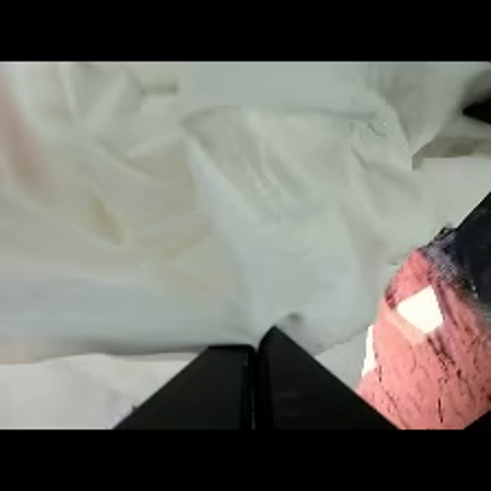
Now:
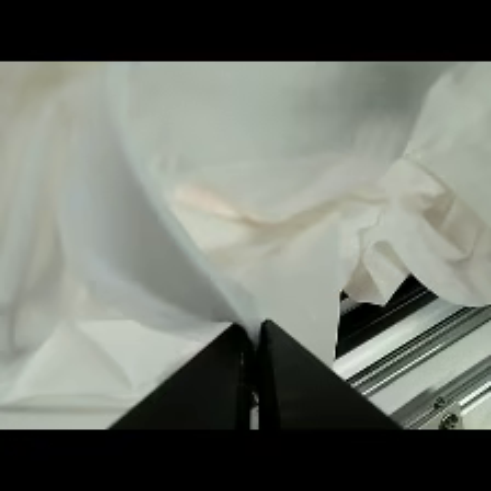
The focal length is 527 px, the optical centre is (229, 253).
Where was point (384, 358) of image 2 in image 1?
out of view
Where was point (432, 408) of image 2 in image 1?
out of view
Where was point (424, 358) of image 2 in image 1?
out of view
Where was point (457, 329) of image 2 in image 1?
out of view
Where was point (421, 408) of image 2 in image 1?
out of view
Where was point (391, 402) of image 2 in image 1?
out of view
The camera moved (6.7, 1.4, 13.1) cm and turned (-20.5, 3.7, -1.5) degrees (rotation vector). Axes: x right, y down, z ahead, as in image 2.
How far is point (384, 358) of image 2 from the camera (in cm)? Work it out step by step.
Match in image 1: out of view, so can't triangulate
Estimated depth ≈ 45.1 cm
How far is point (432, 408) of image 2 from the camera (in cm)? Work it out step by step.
Match in image 1: out of view, so can't triangulate
Estimated depth ≈ 47.0 cm
